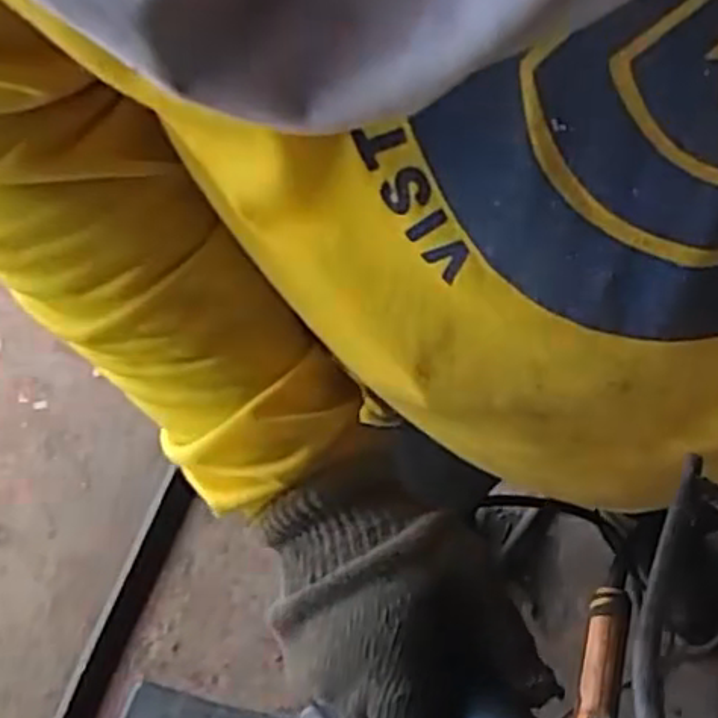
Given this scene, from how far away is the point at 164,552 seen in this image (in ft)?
4.093

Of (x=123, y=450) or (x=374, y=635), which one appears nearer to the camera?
(x=374, y=635)

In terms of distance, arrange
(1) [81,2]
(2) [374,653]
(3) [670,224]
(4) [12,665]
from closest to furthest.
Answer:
(1) [81,2] → (3) [670,224] → (2) [374,653] → (4) [12,665]

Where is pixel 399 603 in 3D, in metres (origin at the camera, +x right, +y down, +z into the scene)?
(0.015, 0.094, 0.339)

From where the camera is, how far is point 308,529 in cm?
37.2

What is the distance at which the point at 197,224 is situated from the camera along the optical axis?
361 mm

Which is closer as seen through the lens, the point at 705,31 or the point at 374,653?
the point at 705,31

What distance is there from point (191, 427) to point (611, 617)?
0.371 m

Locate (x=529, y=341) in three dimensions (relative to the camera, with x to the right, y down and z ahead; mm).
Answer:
(49, -5, 256)

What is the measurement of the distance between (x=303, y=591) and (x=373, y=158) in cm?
18.6

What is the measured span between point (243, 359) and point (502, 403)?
129 millimetres

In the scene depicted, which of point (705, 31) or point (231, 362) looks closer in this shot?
point (705, 31)

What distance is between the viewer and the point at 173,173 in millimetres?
355

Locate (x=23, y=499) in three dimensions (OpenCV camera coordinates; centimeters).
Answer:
(-46.5, 20.7, 136.0)

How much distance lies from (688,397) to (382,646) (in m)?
0.154

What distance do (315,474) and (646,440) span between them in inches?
5.73

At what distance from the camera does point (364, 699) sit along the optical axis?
1.079 feet

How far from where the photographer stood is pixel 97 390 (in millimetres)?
1391

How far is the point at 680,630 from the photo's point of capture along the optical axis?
1037 mm

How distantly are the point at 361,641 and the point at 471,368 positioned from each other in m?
0.127

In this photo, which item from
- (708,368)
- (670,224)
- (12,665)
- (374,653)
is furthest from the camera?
(12,665)

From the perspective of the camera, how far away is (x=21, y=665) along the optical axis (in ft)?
4.032

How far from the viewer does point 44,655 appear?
122.8cm
